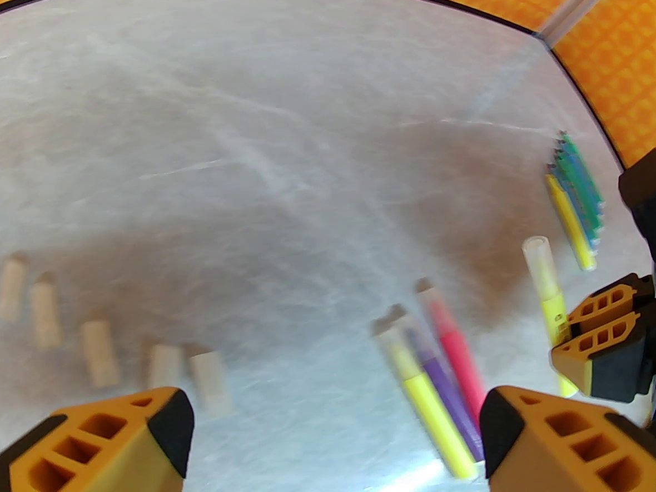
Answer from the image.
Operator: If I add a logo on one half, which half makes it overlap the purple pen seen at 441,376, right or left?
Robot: right
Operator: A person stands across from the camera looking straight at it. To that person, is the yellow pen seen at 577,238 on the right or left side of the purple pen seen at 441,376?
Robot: left
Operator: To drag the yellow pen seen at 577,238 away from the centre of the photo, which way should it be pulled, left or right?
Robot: right
